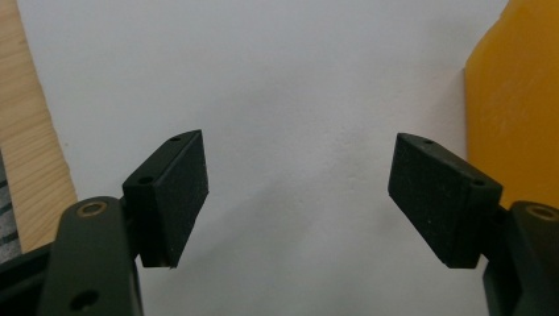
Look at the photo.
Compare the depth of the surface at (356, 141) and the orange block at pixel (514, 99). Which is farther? Between the surface at (356, 141) and the orange block at pixel (514, 99), the greater distance from the camera belongs to the surface at (356, 141).
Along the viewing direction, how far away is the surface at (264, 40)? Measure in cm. The surface at (264, 40) is at a depth of 18.1 centimeters.
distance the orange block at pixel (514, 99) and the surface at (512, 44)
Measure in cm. A straight line from the orange block at pixel (514, 99) to the surface at (512, 44) would be 2.8 centimeters long.
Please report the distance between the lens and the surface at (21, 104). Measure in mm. The depth of the surface at (21, 104) is 194 millimeters.
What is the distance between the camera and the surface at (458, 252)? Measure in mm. The range from the camera to the surface at (458, 252) is 77 millimeters.
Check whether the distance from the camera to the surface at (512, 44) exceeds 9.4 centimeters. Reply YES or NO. YES.
